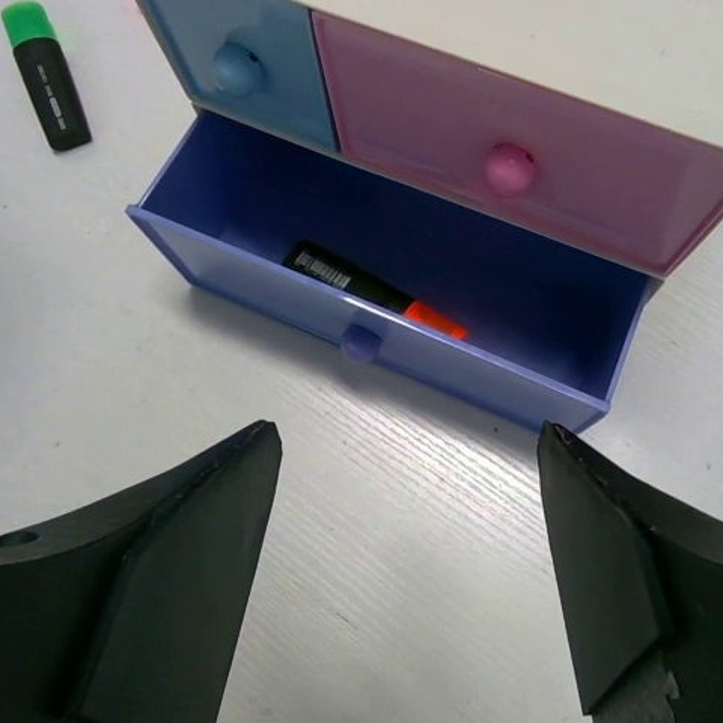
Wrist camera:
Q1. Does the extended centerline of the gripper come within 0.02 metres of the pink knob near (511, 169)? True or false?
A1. false

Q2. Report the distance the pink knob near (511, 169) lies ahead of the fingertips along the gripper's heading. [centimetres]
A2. around 10.9 centimetres

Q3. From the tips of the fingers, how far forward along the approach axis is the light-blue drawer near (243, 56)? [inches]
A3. around 6.0 inches

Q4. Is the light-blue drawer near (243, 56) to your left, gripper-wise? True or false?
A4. true

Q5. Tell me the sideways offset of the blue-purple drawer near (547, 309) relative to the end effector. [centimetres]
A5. 6.9 centimetres right

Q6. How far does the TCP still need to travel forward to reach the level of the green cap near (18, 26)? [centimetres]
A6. around 31.0 centimetres

